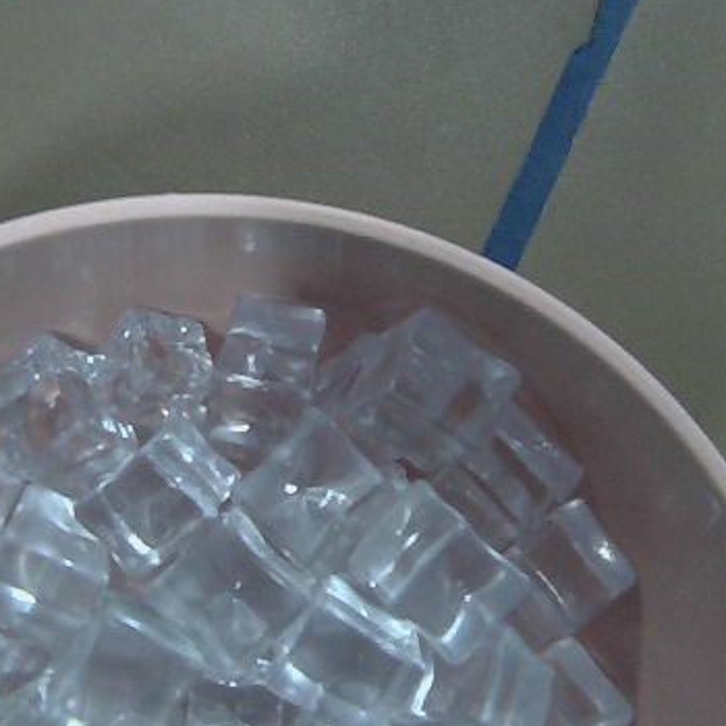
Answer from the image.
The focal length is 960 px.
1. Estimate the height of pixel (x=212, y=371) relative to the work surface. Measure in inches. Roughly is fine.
2 in
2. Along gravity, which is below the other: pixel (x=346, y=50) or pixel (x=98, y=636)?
Pixel (x=346, y=50)
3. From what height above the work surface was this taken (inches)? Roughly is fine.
10 in
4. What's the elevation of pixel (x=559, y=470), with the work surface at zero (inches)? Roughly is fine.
2 in
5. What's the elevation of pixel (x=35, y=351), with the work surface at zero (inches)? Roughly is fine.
2 in
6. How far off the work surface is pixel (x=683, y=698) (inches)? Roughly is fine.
3 in
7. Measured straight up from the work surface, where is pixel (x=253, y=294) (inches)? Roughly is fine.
2 in
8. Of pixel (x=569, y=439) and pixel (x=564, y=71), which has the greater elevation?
Pixel (x=569, y=439)
